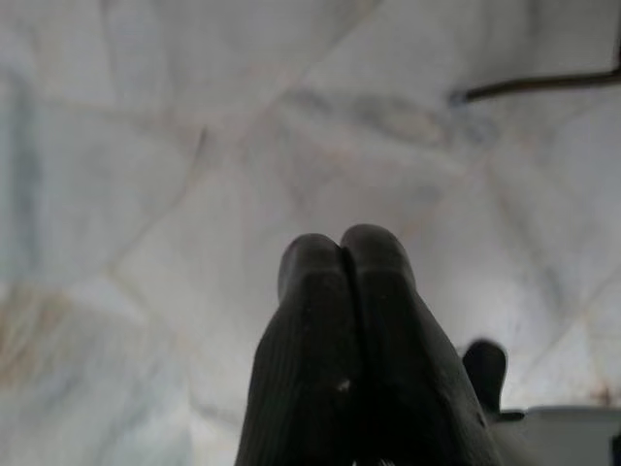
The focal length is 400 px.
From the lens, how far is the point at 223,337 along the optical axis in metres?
0.626

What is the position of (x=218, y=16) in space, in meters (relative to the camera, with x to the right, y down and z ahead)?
(-0.185, -0.418, 0.758)

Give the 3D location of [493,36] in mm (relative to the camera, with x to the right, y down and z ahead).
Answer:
(359, -394, 784)

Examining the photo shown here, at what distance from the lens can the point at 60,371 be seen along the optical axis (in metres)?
0.618

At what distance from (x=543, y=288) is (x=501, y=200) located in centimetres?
16.3

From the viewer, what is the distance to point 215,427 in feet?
2.014

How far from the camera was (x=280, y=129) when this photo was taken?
0.665 m

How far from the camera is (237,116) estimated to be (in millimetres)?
672

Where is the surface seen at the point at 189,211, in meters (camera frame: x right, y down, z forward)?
(-0.204, -0.035, 0.643)

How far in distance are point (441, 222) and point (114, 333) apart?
557 millimetres

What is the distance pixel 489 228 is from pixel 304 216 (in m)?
0.310

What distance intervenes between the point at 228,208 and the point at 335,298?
1.958 ft

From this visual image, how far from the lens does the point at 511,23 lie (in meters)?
0.800

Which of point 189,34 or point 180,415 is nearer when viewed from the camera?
point 180,415

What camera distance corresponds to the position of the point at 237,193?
0.646 metres

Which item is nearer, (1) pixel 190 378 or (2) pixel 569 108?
(1) pixel 190 378

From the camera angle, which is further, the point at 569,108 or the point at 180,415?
the point at 569,108

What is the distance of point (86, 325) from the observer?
2.047 feet

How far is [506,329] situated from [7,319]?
0.805 meters

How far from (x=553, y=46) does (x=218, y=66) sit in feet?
2.207

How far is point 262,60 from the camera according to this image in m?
0.712
